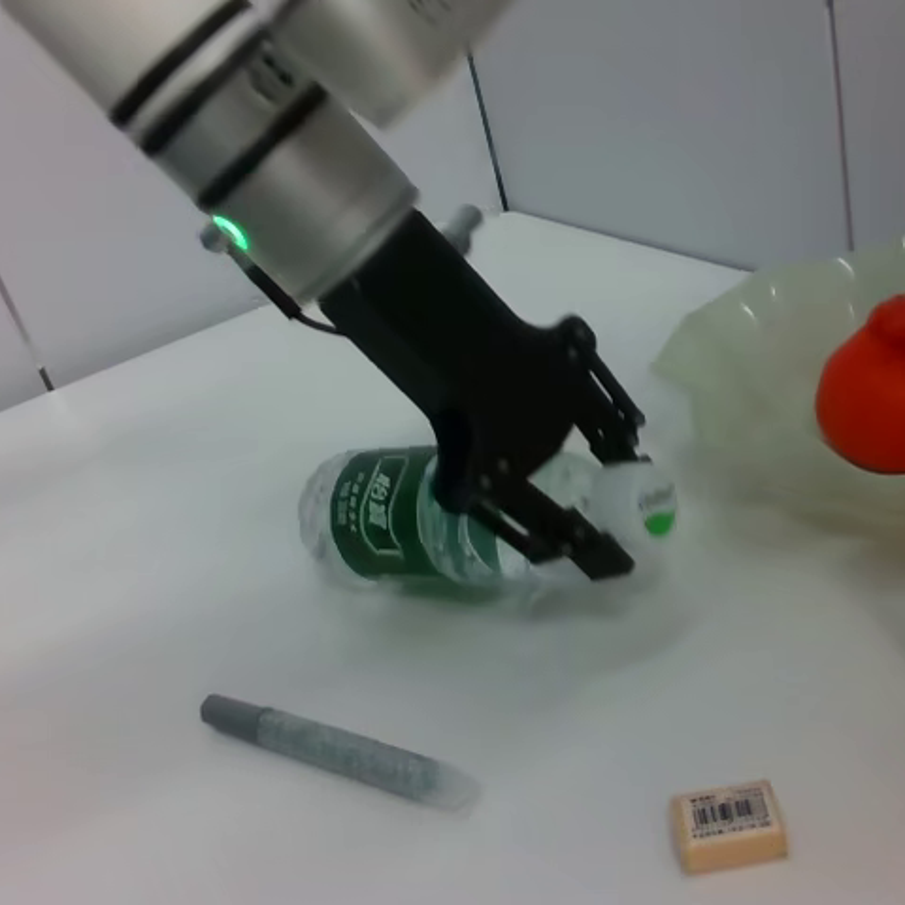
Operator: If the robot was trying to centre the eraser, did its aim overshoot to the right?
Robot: no
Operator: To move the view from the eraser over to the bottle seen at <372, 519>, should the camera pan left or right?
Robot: left
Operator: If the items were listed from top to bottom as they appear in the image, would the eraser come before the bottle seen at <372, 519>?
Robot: no
